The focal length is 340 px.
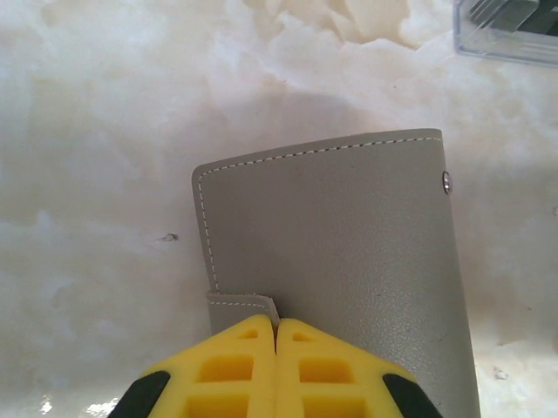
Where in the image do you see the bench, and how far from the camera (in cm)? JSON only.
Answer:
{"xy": [96, 174], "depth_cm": 12.4}

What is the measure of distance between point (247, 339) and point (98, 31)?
125 mm

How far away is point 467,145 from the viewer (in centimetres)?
15.4

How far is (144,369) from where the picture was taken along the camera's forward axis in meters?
0.122

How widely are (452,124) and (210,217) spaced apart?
119 mm

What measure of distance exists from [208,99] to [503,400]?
0.587 feet

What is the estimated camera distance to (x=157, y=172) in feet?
0.421

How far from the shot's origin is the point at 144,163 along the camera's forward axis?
0.128m

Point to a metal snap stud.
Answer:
[446,181]

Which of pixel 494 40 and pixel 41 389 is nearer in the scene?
pixel 41 389

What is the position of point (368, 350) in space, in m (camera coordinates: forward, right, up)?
(0.090, 0.025, -0.037)

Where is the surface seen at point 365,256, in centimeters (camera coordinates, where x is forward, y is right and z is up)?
(8.9, 2.4, -1.1)

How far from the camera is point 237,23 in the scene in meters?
0.138

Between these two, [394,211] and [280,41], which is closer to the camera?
[394,211]

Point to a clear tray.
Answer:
[510,30]

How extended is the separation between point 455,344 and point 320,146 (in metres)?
0.066

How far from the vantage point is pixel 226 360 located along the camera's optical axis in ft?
0.234

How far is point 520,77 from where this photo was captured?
0.163 metres

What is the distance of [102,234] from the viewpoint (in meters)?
0.123

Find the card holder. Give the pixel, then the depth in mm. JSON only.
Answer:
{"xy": [340, 261], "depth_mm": 90}
